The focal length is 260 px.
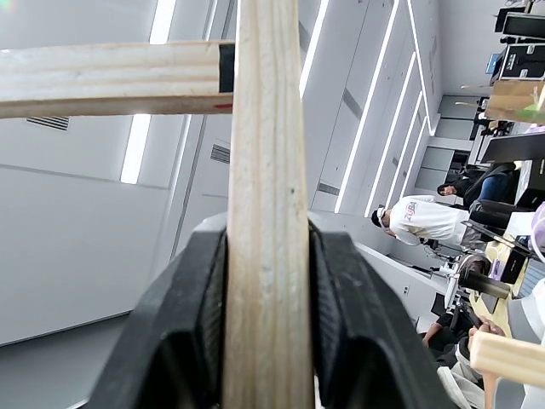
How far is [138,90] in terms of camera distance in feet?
0.33

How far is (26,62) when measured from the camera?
101mm

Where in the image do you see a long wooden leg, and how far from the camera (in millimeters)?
(265, 170), 78 millimeters

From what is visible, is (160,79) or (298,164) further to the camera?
(160,79)

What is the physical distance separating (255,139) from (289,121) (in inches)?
0.51

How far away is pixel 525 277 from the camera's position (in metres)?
0.86

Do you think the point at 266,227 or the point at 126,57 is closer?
the point at 266,227

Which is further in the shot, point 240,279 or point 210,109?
point 210,109

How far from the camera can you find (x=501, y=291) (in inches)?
41.51

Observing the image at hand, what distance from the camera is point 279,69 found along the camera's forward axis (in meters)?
0.09

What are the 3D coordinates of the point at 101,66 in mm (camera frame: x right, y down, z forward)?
(-67, -58, 103)

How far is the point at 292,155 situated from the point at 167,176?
1870mm

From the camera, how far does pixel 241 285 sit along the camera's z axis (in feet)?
0.23

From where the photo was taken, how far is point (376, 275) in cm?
6.2

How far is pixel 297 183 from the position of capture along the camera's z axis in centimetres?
7.7

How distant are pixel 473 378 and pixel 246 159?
127.7 cm

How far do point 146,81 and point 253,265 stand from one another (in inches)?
3.35

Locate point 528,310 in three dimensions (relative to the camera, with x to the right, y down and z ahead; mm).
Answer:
(423, 164, 420)
